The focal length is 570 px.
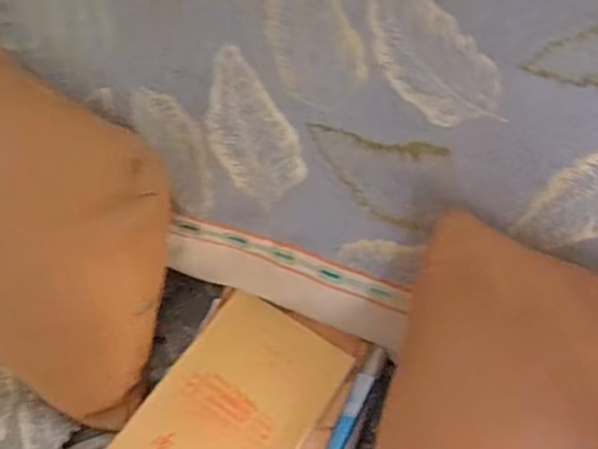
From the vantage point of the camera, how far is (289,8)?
0.575 metres

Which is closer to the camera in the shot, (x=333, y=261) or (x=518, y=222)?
(x=518, y=222)

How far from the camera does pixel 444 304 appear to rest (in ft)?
1.816

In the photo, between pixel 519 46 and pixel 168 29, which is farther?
pixel 168 29

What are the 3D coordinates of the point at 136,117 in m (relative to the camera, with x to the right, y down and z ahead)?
(-0.193, -0.127, 0.692)

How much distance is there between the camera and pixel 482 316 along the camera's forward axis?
1.756 ft

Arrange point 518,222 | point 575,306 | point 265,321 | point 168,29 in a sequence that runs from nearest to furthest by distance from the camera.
point 575,306 → point 518,222 → point 168,29 → point 265,321

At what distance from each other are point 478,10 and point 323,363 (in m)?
0.449

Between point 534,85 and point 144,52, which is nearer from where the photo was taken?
point 534,85

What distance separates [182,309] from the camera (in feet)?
2.738

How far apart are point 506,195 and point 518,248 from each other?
2.46 inches

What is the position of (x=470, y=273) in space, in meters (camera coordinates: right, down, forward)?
(0.160, 0.045, 0.525)

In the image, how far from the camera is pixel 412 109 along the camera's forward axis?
0.566 meters

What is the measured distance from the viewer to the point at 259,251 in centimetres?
70.4

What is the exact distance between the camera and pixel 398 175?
597 mm

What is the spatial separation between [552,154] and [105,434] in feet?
2.065

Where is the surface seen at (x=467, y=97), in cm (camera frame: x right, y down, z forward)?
(16.2, -12.1, 54.2)

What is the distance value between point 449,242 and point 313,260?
0.182 metres

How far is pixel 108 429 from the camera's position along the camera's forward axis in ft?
2.463

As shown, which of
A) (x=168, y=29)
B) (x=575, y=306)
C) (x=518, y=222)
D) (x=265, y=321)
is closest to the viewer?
(x=575, y=306)

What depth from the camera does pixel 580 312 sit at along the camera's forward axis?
50.4cm

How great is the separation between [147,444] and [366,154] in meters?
0.429
